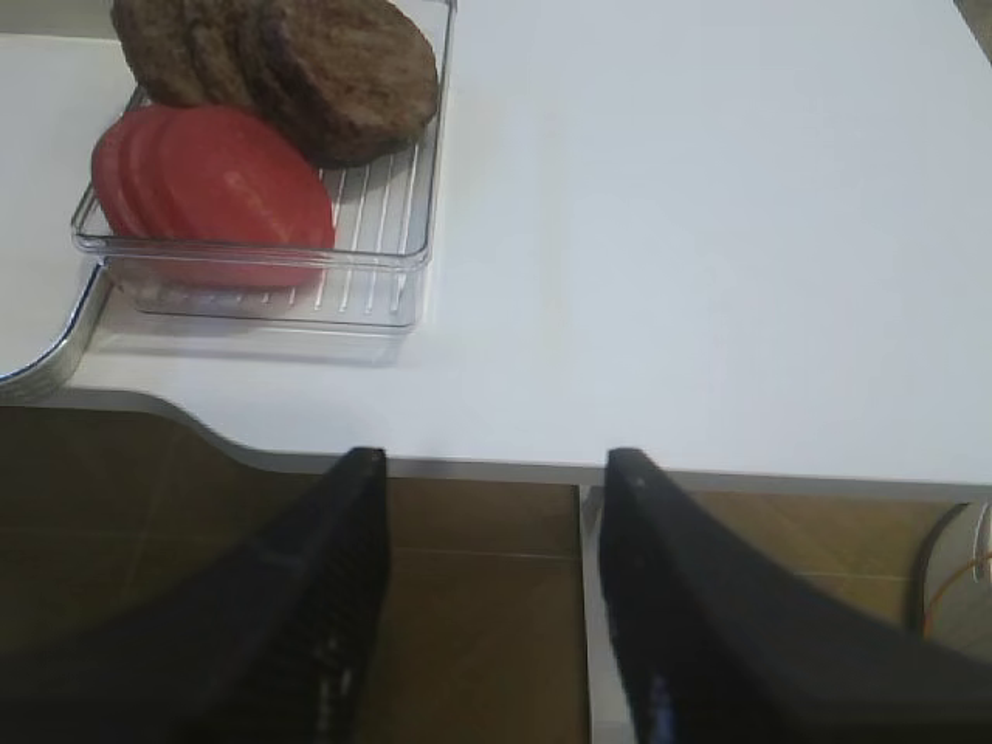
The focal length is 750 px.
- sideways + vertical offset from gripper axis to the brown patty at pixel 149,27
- The gripper should go 15.0 centimeters to the left and 7.6 centimeters up.
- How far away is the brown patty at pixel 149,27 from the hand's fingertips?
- The gap is 30.6 centimeters.
